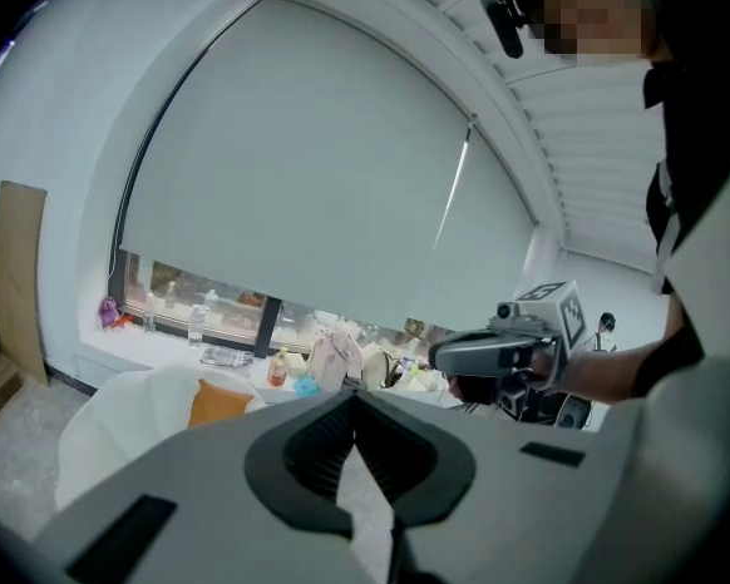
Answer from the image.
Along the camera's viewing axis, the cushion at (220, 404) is 47.6 centimetres out.
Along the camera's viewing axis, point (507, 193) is 156.1 centimetres out.
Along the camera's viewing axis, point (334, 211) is 93.5 centimetres out.
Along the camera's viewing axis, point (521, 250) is 188.8 centimetres out.
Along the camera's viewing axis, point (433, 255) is 127.9 centimetres out.
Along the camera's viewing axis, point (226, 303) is 104.5 centimetres out.
